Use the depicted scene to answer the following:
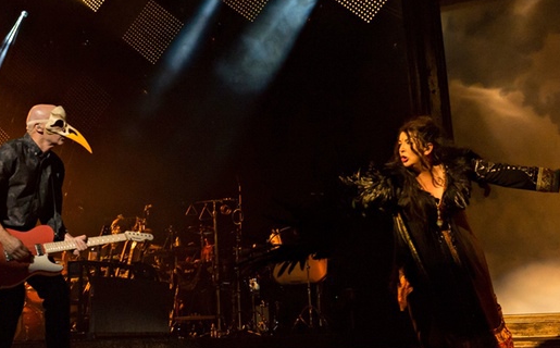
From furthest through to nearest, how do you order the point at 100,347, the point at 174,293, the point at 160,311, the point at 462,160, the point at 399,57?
1. the point at 174,293
2. the point at 399,57
3. the point at 160,311
4. the point at 100,347
5. the point at 462,160

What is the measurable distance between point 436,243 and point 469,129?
2451mm

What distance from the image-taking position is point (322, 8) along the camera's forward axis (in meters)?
8.73

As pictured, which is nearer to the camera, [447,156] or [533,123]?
[447,156]

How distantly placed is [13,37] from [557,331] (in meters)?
10.0

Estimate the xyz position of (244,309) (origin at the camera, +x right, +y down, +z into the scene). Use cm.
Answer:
(-60, 220, 987)

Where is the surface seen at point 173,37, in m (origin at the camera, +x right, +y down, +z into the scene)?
(-1.80, -2.30, 10.02)

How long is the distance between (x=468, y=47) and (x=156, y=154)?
6175 mm

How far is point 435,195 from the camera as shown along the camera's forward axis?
3.81 m

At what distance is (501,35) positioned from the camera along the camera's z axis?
589 cm

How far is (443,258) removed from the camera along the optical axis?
3.72 metres

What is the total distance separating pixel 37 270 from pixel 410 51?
4.11 metres

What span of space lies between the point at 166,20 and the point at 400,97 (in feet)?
14.0

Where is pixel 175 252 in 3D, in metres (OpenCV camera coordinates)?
(-1.73, 1.30, 9.85)

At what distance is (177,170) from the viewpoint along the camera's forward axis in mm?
10482

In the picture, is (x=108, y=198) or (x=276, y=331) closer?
(x=276, y=331)

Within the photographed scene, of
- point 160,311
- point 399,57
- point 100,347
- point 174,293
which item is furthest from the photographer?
point 174,293

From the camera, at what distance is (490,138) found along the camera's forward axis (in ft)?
19.1

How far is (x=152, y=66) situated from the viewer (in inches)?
407

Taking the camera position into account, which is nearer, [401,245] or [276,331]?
[401,245]

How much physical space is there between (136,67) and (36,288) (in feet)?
25.0

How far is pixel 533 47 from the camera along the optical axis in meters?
5.79

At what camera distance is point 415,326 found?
12.6ft
